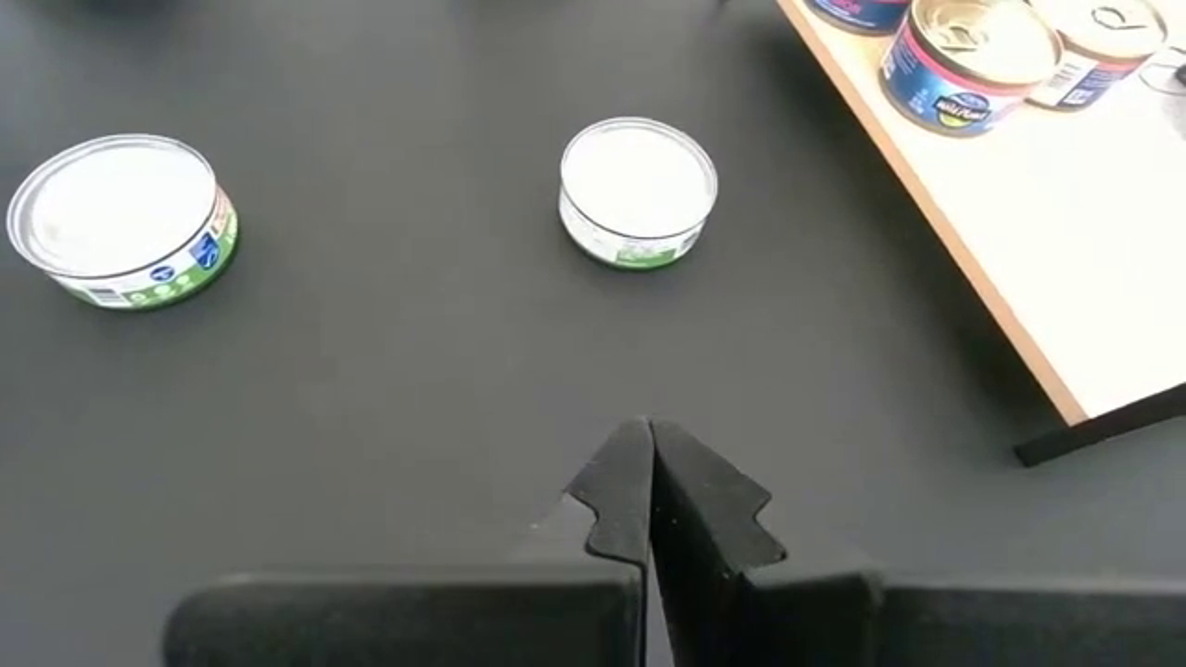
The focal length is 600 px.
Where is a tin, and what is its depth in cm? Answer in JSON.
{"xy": [121, 212], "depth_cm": 27.8}
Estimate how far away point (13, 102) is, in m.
0.339
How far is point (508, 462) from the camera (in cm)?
27.7
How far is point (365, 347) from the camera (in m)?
0.294
